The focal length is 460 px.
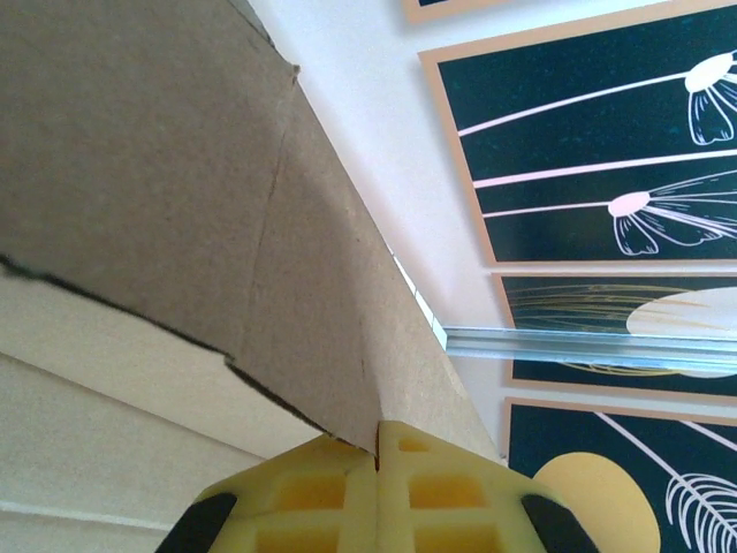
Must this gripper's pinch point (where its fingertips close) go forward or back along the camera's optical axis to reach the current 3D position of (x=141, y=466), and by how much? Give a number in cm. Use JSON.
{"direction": "forward", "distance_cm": 13.0}

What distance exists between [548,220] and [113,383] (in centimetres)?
41.4

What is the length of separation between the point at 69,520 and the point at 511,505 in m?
0.210

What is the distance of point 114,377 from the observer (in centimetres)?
19.7

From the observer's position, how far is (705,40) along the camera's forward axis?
0.267m

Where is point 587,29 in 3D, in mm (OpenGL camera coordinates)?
(134, 151, -273)

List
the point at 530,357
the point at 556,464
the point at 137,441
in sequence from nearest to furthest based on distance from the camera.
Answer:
the point at 137,441
the point at 556,464
the point at 530,357

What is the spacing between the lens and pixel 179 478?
0.245 metres

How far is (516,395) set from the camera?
0.770 meters

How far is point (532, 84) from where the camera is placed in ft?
1.037

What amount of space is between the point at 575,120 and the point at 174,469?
35.4cm

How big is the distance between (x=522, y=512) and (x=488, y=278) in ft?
1.879

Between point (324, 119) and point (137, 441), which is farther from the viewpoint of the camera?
point (324, 119)

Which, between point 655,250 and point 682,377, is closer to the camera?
point 655,250

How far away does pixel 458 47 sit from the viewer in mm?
299

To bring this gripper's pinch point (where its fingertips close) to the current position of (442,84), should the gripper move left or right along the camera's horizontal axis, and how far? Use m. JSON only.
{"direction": "right", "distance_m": 0.054}

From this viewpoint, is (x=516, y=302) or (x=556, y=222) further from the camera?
(x=516, y=302)

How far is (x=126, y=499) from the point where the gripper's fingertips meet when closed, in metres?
0.185

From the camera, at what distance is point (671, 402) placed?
2.249ft

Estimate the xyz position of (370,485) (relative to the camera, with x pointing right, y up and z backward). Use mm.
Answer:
(1, -30, -67)

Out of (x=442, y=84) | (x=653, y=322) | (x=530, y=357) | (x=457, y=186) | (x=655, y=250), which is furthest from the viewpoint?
(x=530, y=357)

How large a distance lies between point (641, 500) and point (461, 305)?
379 millimetres

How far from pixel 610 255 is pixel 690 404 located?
1.142ft

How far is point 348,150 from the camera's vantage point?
0.409 meters

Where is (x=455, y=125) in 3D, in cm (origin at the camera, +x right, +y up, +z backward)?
(7.1, 12.3, -36.4)

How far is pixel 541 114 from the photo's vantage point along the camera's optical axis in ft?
1.114

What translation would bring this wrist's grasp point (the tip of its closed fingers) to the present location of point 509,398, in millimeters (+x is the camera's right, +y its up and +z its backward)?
(242, -168, -678)
